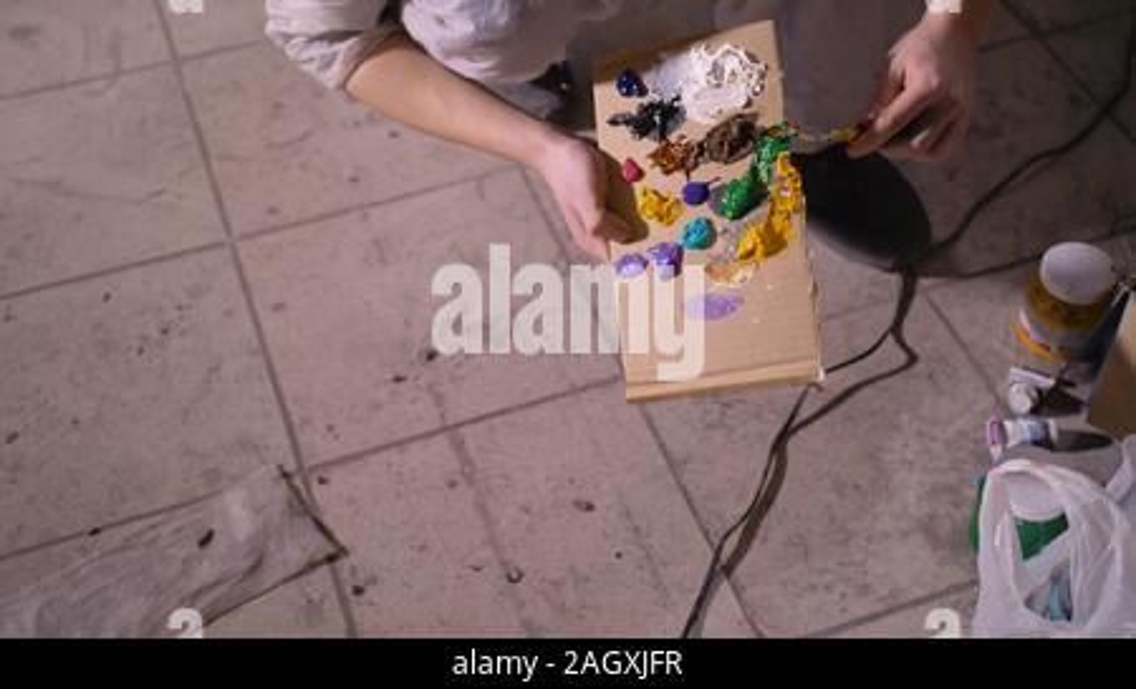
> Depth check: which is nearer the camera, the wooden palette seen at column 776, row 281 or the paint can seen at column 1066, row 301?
the wooden palette
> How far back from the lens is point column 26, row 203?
213.3 cm
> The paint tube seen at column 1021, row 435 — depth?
179.1 cm
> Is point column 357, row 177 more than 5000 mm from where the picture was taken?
no
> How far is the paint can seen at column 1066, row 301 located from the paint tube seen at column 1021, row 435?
16.5 cm
